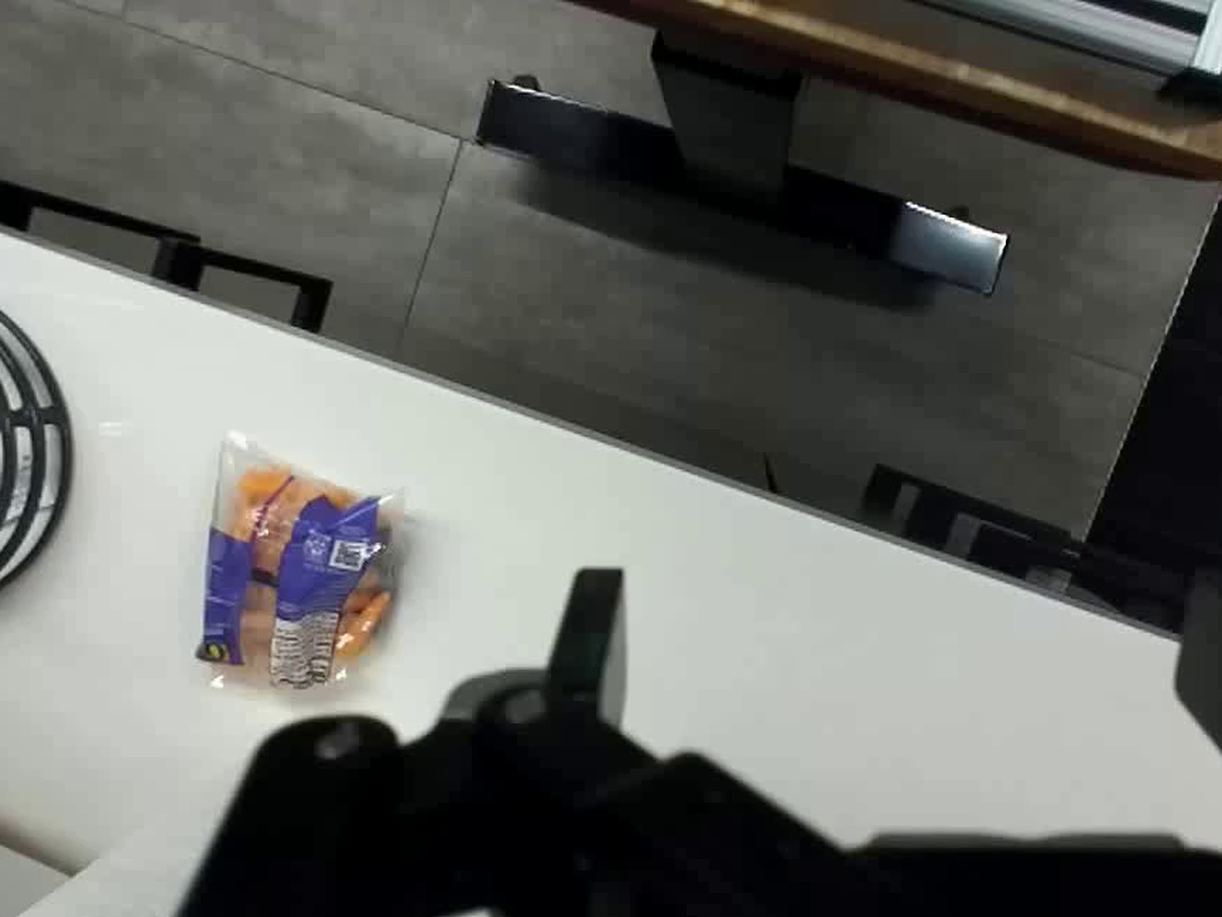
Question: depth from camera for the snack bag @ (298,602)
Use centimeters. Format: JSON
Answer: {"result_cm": 45.7}

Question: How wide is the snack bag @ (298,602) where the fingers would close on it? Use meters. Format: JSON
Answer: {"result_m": 0.082}

